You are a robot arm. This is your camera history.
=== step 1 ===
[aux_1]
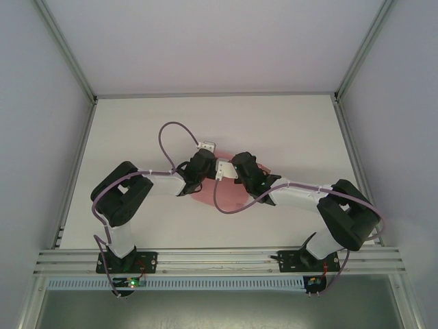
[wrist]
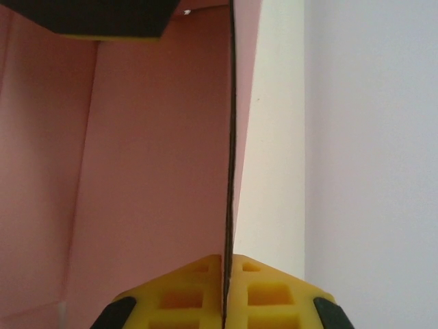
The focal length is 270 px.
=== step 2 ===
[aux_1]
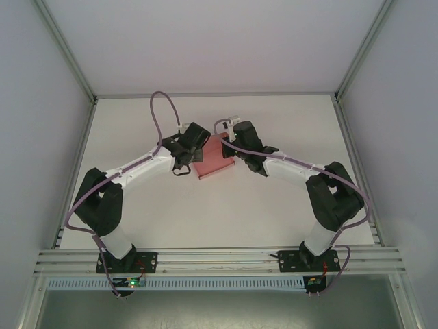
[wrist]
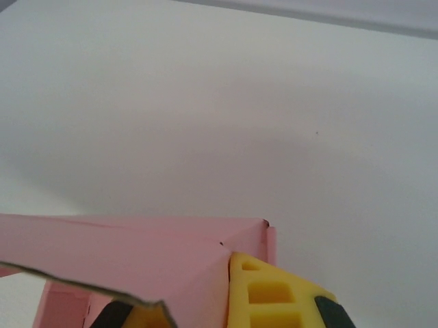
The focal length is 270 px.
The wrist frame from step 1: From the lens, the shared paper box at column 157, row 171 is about 12.6 cm away.
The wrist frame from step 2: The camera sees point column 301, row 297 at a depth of 6.3 cm.
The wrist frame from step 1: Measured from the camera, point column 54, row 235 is 13.3 cm away.
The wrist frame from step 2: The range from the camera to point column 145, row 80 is 33.4 cm.
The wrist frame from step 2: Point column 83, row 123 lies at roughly 31.2 cm from the camera.
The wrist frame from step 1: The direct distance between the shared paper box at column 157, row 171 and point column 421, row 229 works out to 49.0 cm.
